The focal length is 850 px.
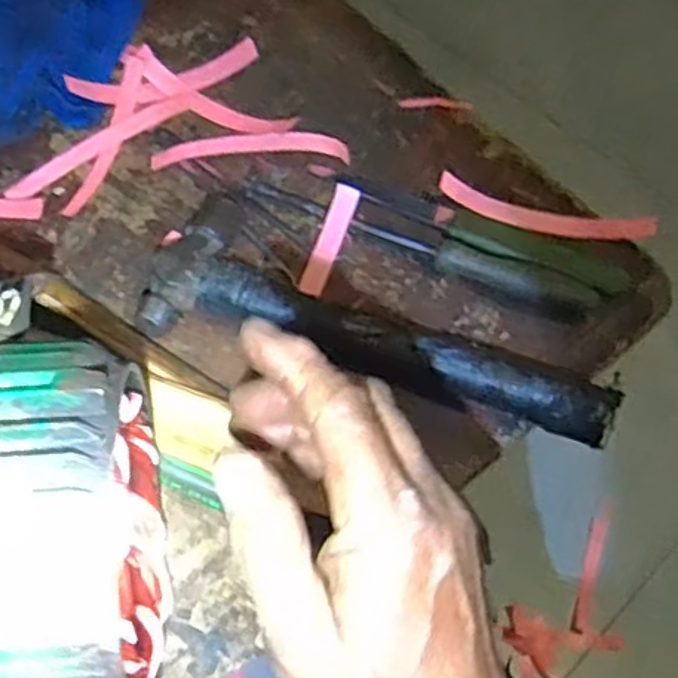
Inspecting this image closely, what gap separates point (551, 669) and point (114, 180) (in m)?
0.794

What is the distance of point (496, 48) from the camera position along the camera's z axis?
1.651 m

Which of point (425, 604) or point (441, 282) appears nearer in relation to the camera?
point (425, 604)

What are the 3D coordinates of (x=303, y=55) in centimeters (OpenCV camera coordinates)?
(-2.8, -22.1, 66.4)

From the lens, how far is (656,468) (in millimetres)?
1276

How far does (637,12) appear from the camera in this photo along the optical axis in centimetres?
151.6

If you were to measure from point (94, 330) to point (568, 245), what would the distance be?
314mm

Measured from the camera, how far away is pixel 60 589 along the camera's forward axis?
0.996ft

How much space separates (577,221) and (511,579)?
2.025 feet

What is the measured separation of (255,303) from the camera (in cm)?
52.1

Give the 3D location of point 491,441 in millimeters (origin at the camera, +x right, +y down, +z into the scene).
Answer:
(91, 61, 509)

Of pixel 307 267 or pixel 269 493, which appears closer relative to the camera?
pixel 269 493

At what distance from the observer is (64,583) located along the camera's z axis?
0.304m

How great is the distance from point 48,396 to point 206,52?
0.419 metres

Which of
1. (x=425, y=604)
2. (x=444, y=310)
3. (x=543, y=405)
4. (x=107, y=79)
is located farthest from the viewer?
(x=107, y=79)

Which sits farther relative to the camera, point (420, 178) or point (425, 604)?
point (420, 178)

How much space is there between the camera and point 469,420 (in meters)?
0.509

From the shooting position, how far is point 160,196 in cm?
59.0

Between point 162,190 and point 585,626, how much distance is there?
2.545ft

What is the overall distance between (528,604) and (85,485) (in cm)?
86.3

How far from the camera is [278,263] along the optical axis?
566mm

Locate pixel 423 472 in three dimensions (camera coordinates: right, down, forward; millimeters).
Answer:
(28, 45, 284)

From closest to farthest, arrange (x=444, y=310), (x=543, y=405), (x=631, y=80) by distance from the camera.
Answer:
(x=543, y=405), (x=444, y=310), (x=631, y=80)
